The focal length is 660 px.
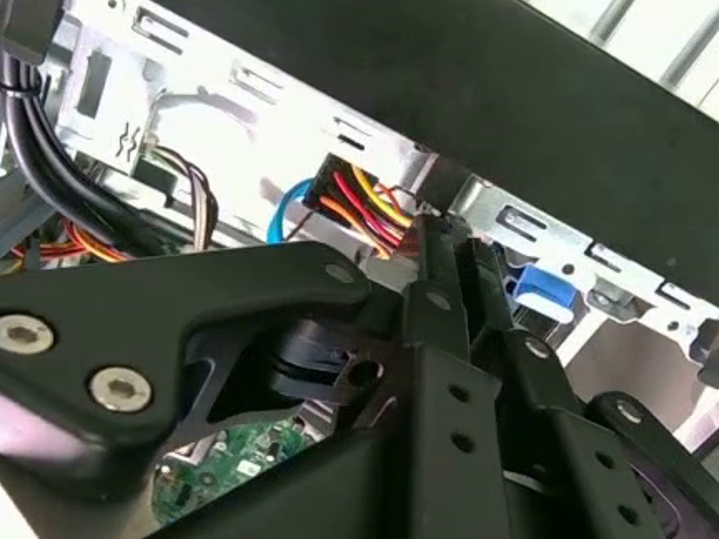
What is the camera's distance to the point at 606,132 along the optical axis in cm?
13.9

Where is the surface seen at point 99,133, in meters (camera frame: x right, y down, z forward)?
(-0.104, -0.054, 0.274)

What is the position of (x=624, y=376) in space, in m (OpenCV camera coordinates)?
(0.107, 0.043, 0.258)

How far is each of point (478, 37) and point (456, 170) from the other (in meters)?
0.030

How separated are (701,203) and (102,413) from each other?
5.20 inches

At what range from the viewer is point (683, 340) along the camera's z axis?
18.0cm

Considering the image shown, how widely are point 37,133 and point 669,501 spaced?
0.627 feet

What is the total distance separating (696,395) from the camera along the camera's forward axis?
0.183 metres

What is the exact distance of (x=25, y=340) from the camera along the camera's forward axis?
0.245 ft

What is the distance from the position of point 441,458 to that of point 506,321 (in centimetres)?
6.0

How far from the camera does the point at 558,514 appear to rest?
3.41 inches

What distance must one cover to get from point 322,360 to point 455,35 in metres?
0.071

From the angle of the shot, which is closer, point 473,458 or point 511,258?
point 473,458

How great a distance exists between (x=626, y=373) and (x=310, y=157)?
0.588 feet

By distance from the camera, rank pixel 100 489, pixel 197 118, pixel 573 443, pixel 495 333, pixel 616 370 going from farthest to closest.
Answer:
pixel 197 118 → pixel 616 370 → pixel 495 333 → pixel 573 443 → pixel 100 489

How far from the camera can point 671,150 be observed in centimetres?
14.0

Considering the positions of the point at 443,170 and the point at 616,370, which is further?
the point at 616,370

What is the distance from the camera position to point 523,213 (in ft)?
0.507

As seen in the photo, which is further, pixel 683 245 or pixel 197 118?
pixel 197 118

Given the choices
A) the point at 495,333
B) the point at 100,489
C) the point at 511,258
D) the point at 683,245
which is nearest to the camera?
the point at 100,489

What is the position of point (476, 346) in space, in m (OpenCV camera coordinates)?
(0.023, 0.015, 0.130)

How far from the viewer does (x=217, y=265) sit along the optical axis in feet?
0.330

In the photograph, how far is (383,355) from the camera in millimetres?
112
